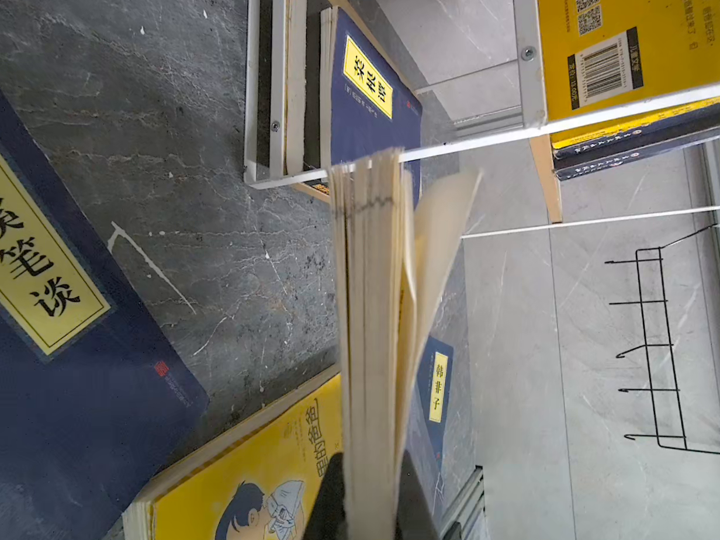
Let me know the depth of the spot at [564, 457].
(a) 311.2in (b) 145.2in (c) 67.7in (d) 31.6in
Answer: (d) 31.6in
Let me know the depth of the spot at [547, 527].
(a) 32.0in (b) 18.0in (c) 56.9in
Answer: (a) 32.0in
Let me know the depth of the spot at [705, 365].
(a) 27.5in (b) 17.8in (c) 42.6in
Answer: (a) 27.5in
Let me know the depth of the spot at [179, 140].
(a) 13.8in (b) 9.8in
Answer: (b) 9.8in
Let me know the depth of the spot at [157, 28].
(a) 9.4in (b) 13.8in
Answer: (a) 9.4in
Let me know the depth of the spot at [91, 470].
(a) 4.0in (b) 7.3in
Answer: (b) 7.3in
